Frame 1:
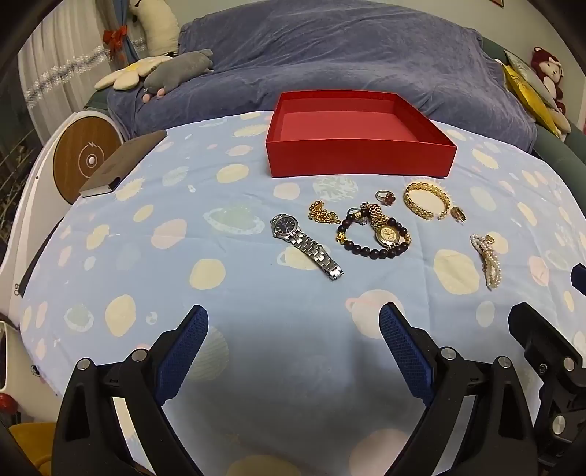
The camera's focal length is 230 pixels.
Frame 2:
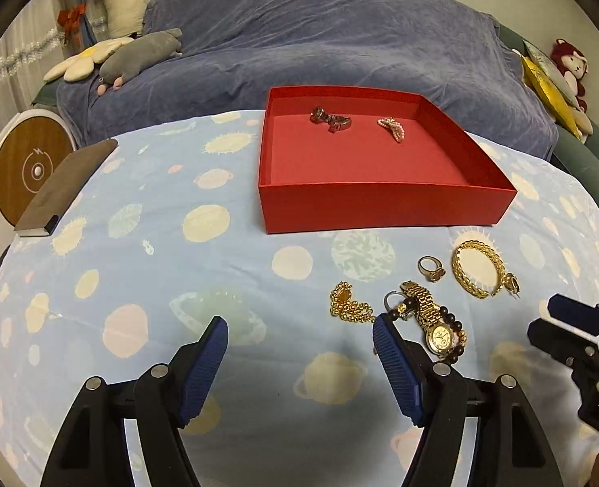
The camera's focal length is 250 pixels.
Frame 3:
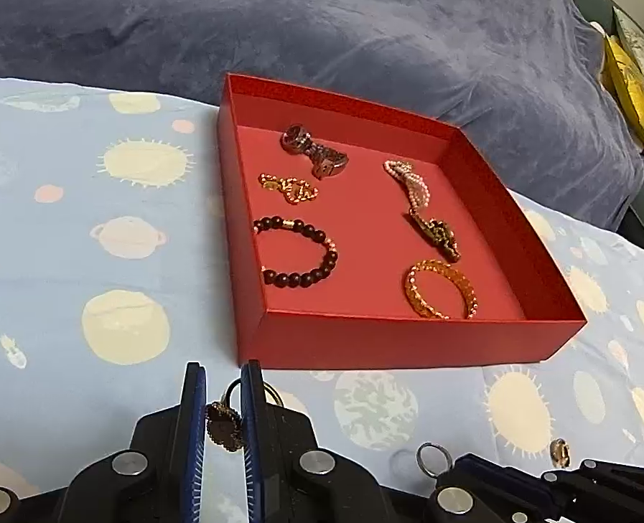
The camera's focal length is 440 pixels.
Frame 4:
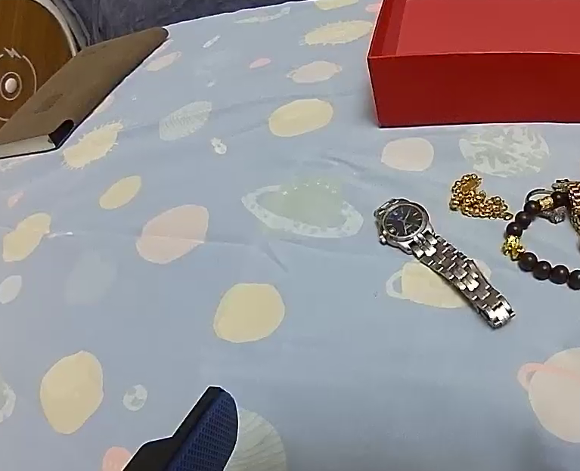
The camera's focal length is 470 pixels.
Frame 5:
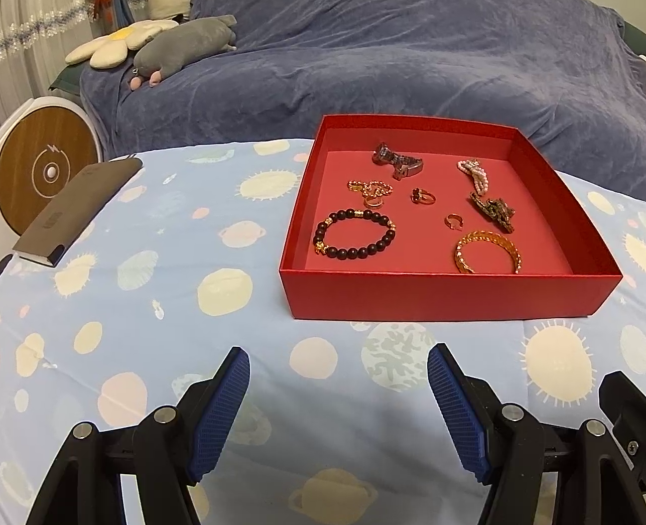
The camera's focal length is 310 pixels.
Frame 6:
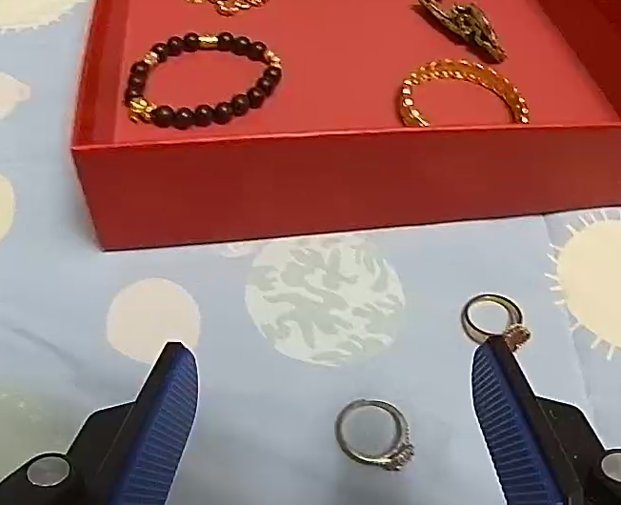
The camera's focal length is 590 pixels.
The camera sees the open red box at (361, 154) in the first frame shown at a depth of 9.3 inches.
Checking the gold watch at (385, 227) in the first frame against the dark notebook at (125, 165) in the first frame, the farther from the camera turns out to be the dark notebook.
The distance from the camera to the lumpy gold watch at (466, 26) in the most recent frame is 10.7 inches.
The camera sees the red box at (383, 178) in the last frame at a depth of 7.2 inches.
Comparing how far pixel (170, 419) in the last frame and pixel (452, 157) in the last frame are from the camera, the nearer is pixel (170, 419) in the last frame.
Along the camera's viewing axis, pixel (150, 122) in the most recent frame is 8.8 inches out.
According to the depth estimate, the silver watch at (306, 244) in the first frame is 7.9 inches from the camera.
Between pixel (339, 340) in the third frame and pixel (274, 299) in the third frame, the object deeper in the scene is pixel (274, 299) in the third frame.
